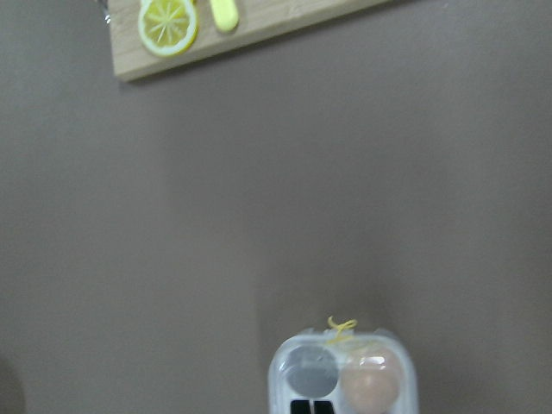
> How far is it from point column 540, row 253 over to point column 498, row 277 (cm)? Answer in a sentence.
Taking depth into account, point column 540, row 253 and point column 498, row 277 are 3.5 centimeters apart.
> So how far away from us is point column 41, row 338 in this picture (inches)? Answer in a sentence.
The estimated depth of point column 41, row 338 from the camera is 16.2 inches.
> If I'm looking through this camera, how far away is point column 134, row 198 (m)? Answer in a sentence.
The depth of point column 134, row 198 is 0.395 meters.
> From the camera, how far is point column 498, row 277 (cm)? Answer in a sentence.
From the viewpoint of this photo, point column 498, row 277 is 30.3 centimeters away.
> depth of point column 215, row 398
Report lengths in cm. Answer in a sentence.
Seen from the camera, point column 215, row 398 lies at a depth of 35.6 centimeters.
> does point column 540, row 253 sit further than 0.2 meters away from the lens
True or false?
True
